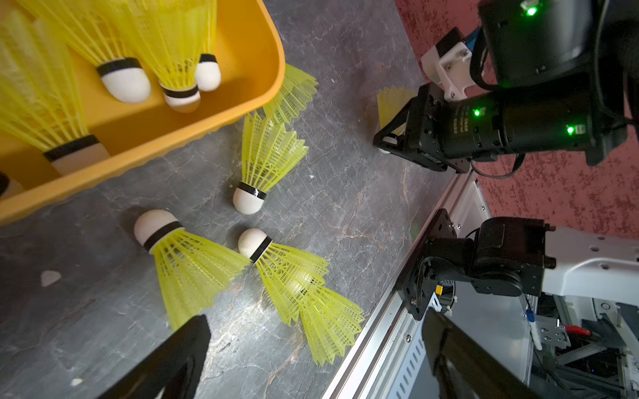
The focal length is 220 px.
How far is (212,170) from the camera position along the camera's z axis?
0.678 ft

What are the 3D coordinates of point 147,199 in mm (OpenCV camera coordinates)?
(-131, 1, 175)

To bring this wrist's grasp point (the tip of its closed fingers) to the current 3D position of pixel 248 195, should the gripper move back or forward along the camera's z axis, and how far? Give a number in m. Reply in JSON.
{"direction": "forward", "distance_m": 0.103}

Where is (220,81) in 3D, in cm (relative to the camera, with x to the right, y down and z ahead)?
(-8.7, -9.9, 20.2)

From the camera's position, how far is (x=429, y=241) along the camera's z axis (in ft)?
1.248

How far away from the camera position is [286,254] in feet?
0.672

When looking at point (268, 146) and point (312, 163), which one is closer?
point (268, 146)

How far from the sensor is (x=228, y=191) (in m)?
0.214

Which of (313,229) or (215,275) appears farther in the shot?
(313,229)

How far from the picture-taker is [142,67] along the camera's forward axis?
0.580ft

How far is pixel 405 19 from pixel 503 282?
0.533 meters

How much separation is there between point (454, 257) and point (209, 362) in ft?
1.088

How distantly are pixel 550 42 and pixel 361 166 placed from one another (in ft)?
0.690

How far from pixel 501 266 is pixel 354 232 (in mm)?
184

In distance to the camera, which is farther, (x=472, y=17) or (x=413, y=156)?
(x=472, y=17)

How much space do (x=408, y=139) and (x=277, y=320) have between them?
222 millimetres

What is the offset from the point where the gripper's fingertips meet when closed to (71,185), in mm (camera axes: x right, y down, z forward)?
(-114, -56, 9)

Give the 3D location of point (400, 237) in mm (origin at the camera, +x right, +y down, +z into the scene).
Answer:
(135, 59, 360)

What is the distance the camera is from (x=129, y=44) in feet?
0.497

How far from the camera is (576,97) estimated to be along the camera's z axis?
0.505 feet

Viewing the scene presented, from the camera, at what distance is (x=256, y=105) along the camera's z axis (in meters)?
0.167

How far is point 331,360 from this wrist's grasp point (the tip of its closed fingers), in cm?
13.4

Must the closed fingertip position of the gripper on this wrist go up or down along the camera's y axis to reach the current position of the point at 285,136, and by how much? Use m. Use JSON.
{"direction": "up", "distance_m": 0.100}

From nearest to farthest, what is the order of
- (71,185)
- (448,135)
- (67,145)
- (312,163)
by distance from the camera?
(71,185) → (67,145) → (448,135) → (312,163)

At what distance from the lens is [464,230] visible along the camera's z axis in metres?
0.497

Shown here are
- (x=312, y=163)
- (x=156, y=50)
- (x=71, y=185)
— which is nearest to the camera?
(x=71, y=185)

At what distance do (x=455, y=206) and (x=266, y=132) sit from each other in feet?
1.507
